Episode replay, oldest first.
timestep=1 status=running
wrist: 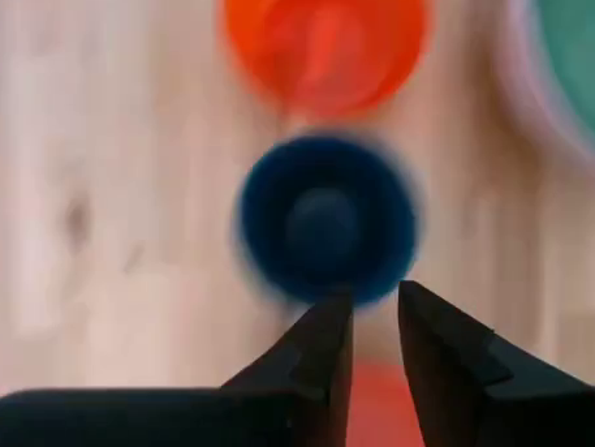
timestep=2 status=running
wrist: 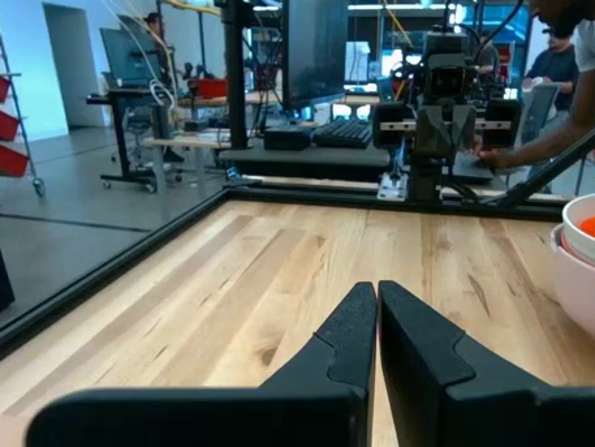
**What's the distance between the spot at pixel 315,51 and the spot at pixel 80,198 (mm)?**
3537 millimeters.

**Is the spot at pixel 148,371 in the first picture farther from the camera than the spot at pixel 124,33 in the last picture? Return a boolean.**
False

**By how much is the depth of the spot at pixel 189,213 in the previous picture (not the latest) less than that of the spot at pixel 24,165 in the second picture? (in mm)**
3578 millimeters.

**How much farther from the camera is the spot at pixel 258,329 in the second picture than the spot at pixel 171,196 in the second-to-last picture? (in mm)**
136 millimeters.

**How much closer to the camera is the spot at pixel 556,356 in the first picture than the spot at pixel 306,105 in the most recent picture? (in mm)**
829 millimeters.

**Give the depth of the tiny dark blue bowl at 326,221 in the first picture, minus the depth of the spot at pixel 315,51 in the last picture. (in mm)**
-830 millimeters.

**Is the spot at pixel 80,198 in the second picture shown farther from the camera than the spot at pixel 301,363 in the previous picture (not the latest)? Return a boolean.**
True

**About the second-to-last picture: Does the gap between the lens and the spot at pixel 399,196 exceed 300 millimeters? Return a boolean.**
False

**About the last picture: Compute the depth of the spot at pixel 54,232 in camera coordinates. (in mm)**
3205 millimeters.

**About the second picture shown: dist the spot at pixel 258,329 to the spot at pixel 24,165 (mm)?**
4186 millimeters.

